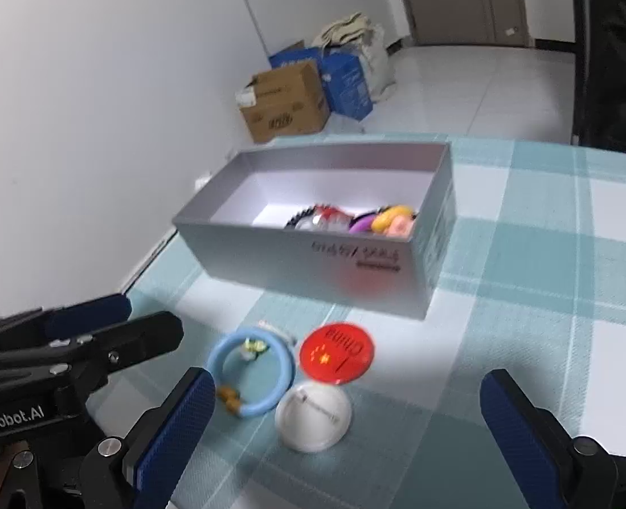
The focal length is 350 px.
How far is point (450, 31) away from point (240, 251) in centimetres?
248.1

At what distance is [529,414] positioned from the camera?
2.83 inches

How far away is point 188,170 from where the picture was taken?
1.11 metres

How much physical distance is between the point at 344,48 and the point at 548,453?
60.24 inches

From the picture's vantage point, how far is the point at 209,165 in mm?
1169

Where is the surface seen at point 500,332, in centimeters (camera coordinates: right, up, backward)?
(10.0, -4.1, -16.6)

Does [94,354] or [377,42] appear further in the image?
[377,42]

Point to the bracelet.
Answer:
(252, 371)

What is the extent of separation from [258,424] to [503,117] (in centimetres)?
136.2

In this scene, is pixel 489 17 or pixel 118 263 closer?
pixel 118 263

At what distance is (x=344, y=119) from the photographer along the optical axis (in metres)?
1.23

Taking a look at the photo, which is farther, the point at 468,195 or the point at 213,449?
the point at 468,195

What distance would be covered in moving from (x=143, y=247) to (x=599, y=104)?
3.850 feet

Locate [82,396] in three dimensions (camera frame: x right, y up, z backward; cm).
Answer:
(-7.6, -4.4, -8.9)

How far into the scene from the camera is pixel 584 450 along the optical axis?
0.177ft

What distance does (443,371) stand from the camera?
0.537 ft

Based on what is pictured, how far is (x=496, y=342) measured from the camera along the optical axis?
0.16 meters

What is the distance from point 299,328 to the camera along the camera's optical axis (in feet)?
0.71
